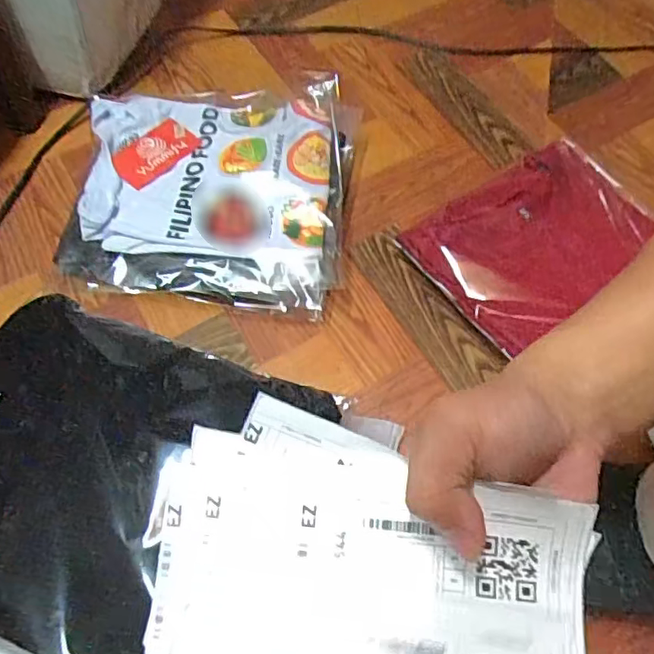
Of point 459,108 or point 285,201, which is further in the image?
point 459,108

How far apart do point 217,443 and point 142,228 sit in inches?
14.33

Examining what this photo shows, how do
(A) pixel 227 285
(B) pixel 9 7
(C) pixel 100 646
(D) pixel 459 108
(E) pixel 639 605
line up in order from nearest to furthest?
1. (C) pixel 100 646
2. (E) pixel 639 605
3. (A) pixel 227 285
4. (B) pixel 9 7
5. (D) pixel 459 108

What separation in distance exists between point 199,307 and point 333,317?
0.129 meters

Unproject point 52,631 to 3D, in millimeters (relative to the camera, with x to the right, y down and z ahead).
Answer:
(-160, 178, 348)

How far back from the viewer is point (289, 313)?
56.9cm

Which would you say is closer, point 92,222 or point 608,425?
point 608,425

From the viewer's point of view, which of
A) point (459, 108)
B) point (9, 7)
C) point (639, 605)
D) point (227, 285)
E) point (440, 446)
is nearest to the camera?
point (440, 446)

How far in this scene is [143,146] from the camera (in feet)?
1.989

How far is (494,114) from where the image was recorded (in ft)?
2.355

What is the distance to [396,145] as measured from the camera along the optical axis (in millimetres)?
679

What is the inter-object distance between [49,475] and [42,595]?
79 mm

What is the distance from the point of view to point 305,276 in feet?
1.793

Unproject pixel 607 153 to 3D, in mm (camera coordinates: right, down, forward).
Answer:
(327, -203, 698)

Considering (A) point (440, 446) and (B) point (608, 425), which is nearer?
(A) point (440, 446)

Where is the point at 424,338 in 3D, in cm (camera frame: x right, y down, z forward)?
(9.4, 1.1, 57.0)

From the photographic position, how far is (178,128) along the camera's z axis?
2.036 feet

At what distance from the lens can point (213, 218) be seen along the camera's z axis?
1.882 ft

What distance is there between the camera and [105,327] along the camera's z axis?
48.2cm

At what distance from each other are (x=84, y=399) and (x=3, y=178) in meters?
0.369

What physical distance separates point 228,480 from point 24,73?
61.4 cm

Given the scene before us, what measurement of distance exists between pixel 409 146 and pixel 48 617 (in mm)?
565

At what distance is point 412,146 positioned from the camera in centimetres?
68.4
